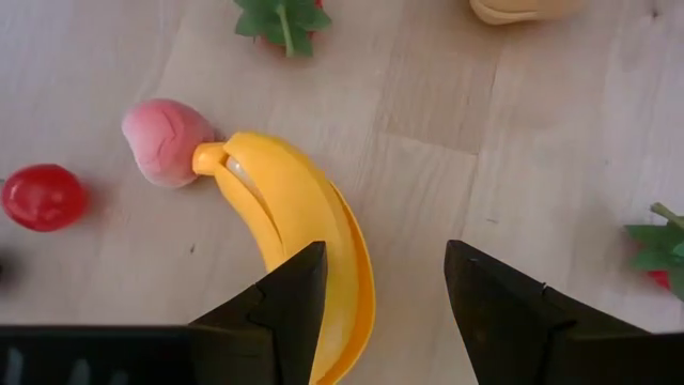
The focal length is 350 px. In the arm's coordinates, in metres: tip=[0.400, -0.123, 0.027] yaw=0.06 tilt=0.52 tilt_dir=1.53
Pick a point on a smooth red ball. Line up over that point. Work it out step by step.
Smooth red ball: at (43, 197)
Where the gripper would land: (372, 256)
Gap right in the image: about -0.116 m
Gap up in the image: about 0.020 m
Image right, in the arm's axes = (cos(yaw), sin(yaw)) = (cos(0.06), sin(0.06)) = (0.998, 0.060)
Image up, in the arm's axes = (-sin(yaw), cos(yaw)) = (-0.060, 0.998)
Move = gap right * image right + gap up * image up = -0.116 * (0.998, 0.060) + 0.020 * (-0.060, 0.998) = (-0.117, 0.013) m
New position = tip + move = (0.400, -0.123) + (-0.117, 0.013) = (0.283, -0.110) m
Distance to move = sqrt((-0.117)^2 + 0.013^2) = 0.118 m
Lined up before moving (within 0.02 m)? 0.118 >= 0.02, so no
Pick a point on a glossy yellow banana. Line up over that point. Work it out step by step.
Glossy yellow banana: at (294, 224)
Where the gripper would land: (372, 256)
Gap right in the image: about -0.026 m
Gap up in the image: about 0.010 m
Image right, in the arm's axes = (cos(yaw), sin(yaw)) = (cos(0.06), sin(0.06)) = (0.998, 0.060)
Image up, in the arm's axes = (-sin(yaw), cos(yaw)) = (-0.060, 0.998)
Move = gap right * image right + gap up * image up = -0.026 * (0.998, 0.060) + 0.010 * (-0.060, 0.998) = (-0.027, 0.008) m
New position = tip + move = (0.400, -0.123) + (-0.027, 0.008) = (0.373, -0.115) m
Distance to move = sqrt((-0.027)^2 + 0.008^2) = 0.028 m
Lined up before moving (within 0.02 m)? 0.028 >= 0.02, so no
